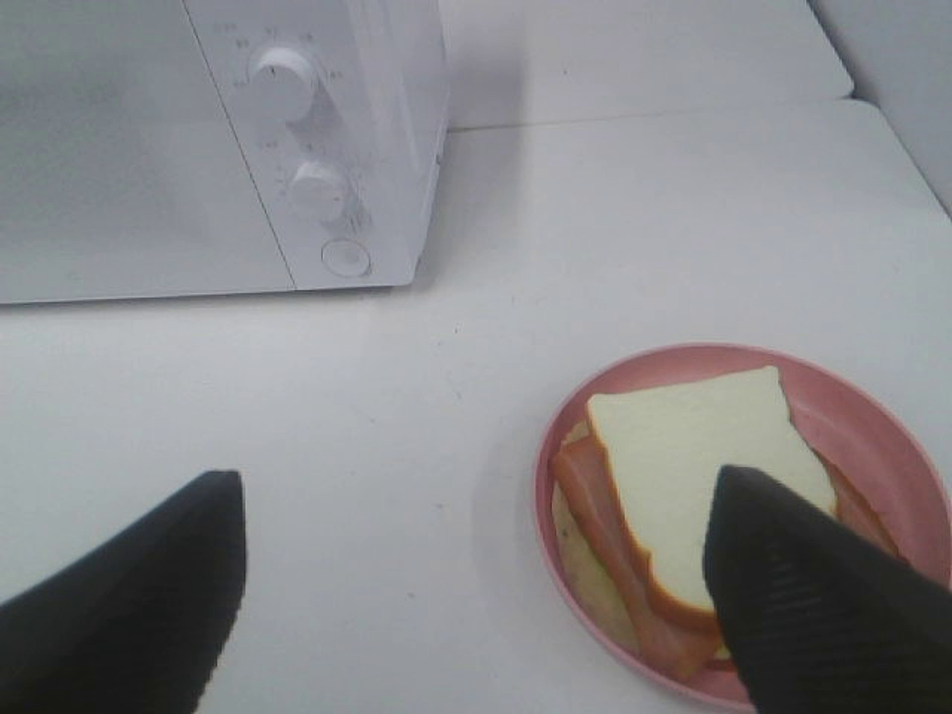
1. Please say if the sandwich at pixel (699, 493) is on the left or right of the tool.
right
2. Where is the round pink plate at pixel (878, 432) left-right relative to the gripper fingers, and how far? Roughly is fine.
right: 23 centimeters
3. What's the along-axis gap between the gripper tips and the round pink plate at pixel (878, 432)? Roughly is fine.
roughly 26 centimeters
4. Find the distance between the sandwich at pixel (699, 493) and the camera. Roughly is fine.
roughly 38 centimeters
